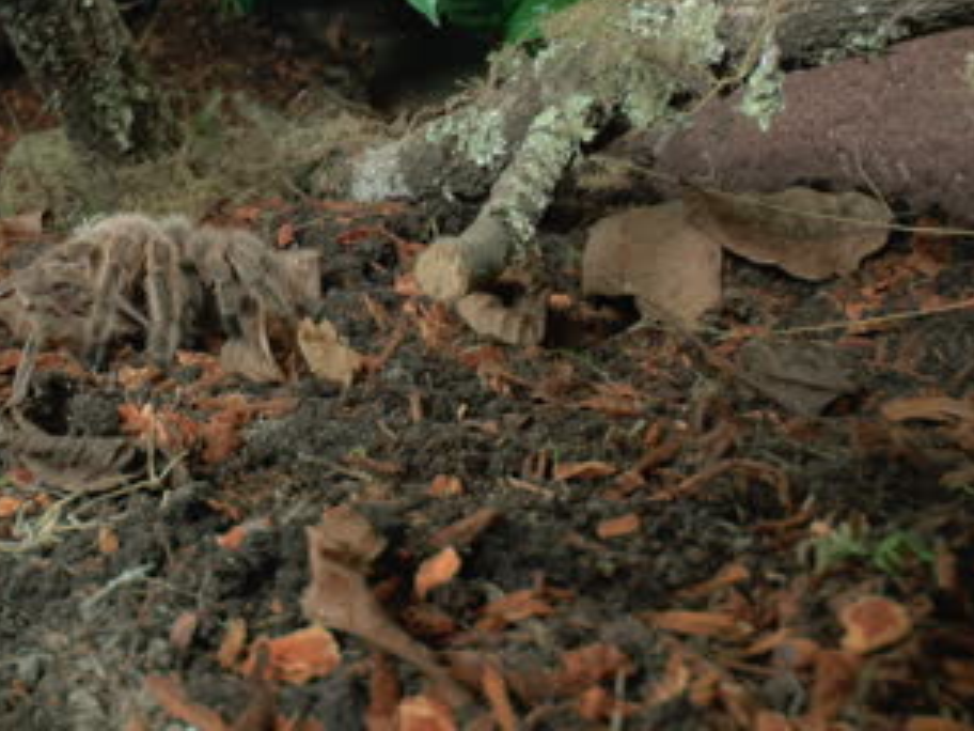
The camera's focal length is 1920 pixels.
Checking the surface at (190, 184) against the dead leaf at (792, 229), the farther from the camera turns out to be the surface at (190, 184).
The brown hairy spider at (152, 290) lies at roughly 68 cm from the camera.
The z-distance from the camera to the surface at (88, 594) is 53 cm.
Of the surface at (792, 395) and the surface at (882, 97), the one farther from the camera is the surface at (882, 97).
